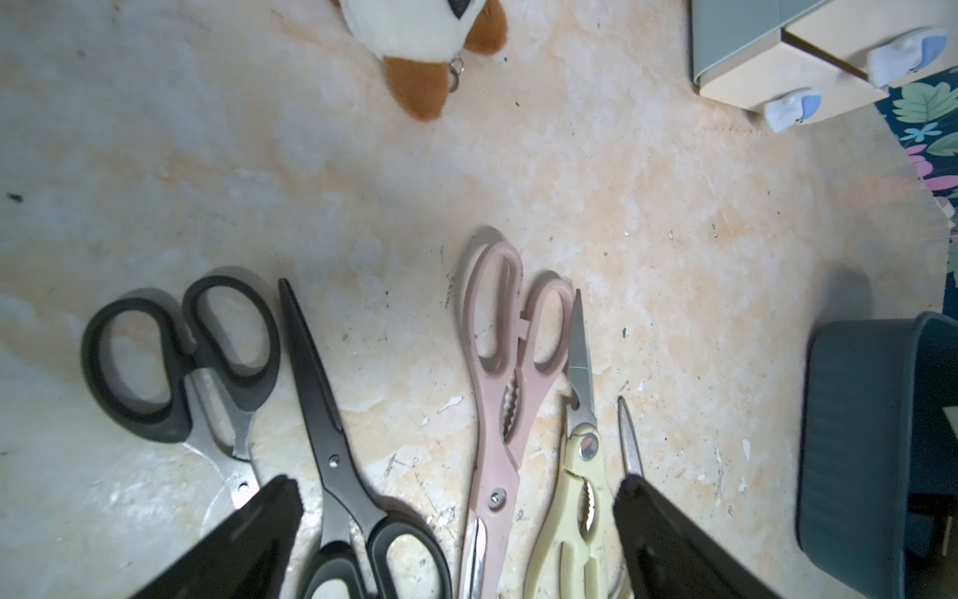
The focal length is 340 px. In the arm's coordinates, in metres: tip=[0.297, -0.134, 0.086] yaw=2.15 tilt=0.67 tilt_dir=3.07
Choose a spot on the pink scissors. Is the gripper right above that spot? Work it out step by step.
Pink scissors: pixel (503, 419)
Spot straight below the gripper: (400, 418)
Offset right in the picture ≈ 0.057 m
Offset up in the picture ≈ -0.008 m
Picture right, in the arm's axes = (cos(yaw), sin(yaw)) = (cos(2.15), sin(2.15)) = (-0.547, 0.837)
Picture up, in the arm's axes = (-sin(yaw), cos(yaw)) = (-0.837, -0.547)
Move = offset right · picture right + offset up · picture up = 0.057 · (-0.547, 0.837) + (-0.008) · (-0.837, -0.547) = (-0.024, 0.052) m
Goal = tip + move = (0.297, -0.134) + (-0.024, 0.052) = (0.273, -0.082) m
Distance to move = √((-0.024)² + 0.052²) = 0.057 m
Lined up (within 0.02 m)? 0.057 ≥ 0.02, so no
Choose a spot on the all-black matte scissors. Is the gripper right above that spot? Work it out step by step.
All-black matte scissors: pixel (347, 500)
Spot straight below the gripper: (400, 418)
Offset right in the picture ≈ -0.025 m
Offset up in the picture ≈ -0.029 m
Picture right, in the arm's axes = (cos(yaw), sin(yaw)) = (cos(2.15), sin(2.15)) = (-0.547, 0.837)
Picture up, in the arm's axes = (-sin(yaw), cos(yaw)) = (-0.837, -0.547)
Move = offset right · picture right + offset up · picture up = -0.025 · (-0.547, 0.837) + (-0.029) · (-0.837, -0.547) = (0.038, -0.005) m
Goal = tip + move = (0.297, -0.134) + (0.038, -0.005) = (0.335, -0.139) m
Distance to move = √(0.038² + (-0.005)²) = 0.038 m
Lined up (within 0.02 m)? 0.038 ≥ 0.02, so no
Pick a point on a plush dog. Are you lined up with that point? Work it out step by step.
Plush dog: pixel (417, 34)
Spot straight below the gripper: (400, 418)
Offset right in the picture ≈ -0.002 m
Offset up in the picture ≈ 0.156 m
Picture right, in the arm's axes = (cos(yaw), sin(yaw)) = (cos(2.15), sin(2.15)) = (-0.547, 0.837)
Picture up, in the arm's axes = (-sin(yaw), cos(yaw)) = (-0.837, -0.547)
Move = offset right · picture right + offset up · picture up = -0.002 · (-0.547, 0.837) + 0.156 · (-0.837, -0.547) = (-0.129, -0.087) m
Goal = tip + move = (0.297, -0.134) + (-0.129, -0.087) = (0.168, -0.221) m
Distance to move = √((-0.129)² + (-0.087)²) = 0.156 m
Lined up (within 0.02 m)? 0.156 ≥ 0.02, so no
